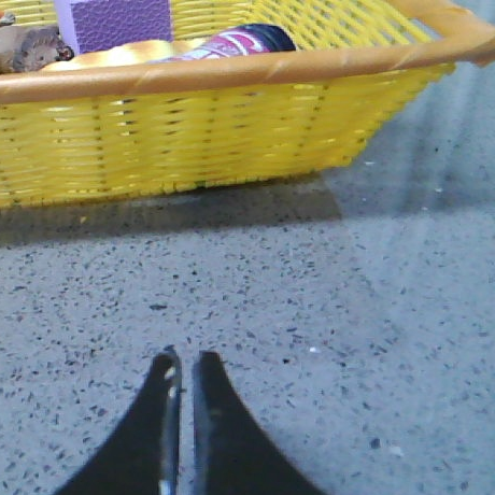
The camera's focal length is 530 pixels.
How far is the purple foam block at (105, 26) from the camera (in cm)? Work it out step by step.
Physical size ≈ 6.9 cm
Opposite edges: (59, 26), (170, 26)
Size in the image = 170 - 59 = 111 px
Depth = focal length × physical size / size in the image = 530 × 6.9 / 111 = 32.9 cm
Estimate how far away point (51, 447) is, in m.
0.15
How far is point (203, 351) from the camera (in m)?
0.17
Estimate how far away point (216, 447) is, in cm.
7.8
